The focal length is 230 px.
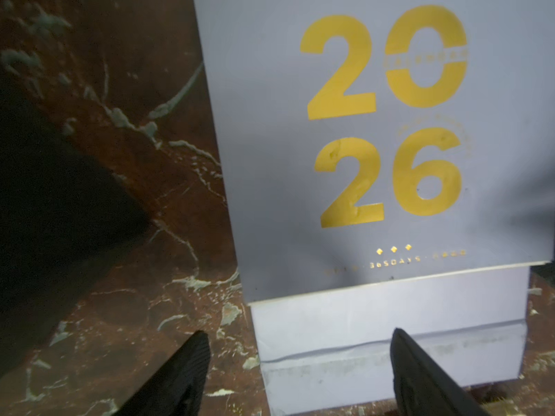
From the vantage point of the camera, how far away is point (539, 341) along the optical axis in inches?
5.01

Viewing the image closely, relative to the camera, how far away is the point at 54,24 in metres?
0.110

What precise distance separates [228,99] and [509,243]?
14.4cm

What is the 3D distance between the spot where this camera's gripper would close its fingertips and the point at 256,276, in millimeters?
31

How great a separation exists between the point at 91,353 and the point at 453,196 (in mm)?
206

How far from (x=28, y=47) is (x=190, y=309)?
0.441ft

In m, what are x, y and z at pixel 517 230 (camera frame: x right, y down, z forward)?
(0.115, 0.010, 0.101)

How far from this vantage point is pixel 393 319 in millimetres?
127

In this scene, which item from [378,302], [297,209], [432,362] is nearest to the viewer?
[432,362]

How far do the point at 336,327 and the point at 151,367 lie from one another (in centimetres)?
10.9

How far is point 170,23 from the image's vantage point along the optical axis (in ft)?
0.351

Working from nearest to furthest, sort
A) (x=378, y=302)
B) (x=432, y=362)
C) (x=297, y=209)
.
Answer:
(x=432, y=362) < (x=297, y=209) < (x=378, y=302)

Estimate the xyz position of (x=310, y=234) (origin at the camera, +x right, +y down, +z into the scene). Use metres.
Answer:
(0.016, 0.011, 0.105)

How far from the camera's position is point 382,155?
9.8 cm

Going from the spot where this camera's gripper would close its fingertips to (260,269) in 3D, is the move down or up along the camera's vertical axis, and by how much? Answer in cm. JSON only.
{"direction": "up", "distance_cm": 2.3}

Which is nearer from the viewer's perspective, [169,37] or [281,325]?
[169,37]

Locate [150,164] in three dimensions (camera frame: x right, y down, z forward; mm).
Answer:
(-61, -20, 119)

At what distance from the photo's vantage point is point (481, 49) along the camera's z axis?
89 millimetres

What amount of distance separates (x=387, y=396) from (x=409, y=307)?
0.188ft

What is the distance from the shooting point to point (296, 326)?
13.0cm

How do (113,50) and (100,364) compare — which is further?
(100,364)

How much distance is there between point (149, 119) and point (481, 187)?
0.157 meters

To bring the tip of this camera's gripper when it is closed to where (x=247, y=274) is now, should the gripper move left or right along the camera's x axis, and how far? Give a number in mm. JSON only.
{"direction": "left", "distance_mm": 22}

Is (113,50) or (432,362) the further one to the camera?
(113,50)

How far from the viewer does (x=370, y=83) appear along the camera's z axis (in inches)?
3.67

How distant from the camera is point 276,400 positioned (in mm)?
142

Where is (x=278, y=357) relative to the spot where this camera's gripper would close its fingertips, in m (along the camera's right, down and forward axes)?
(-0.008, 0.031, 0.041)
